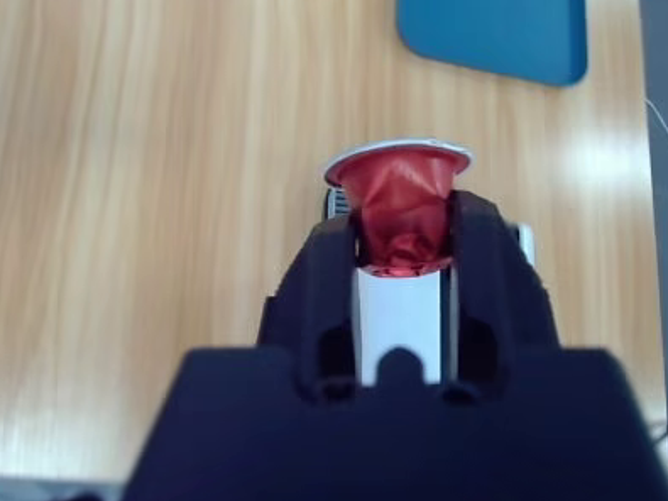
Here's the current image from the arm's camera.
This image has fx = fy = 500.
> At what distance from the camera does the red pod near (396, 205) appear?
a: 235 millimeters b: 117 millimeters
b
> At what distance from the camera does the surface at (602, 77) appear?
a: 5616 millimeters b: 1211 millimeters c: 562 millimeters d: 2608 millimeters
c
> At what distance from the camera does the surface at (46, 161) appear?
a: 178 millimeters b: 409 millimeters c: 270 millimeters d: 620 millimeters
b
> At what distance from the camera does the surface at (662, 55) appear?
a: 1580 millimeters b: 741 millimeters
a
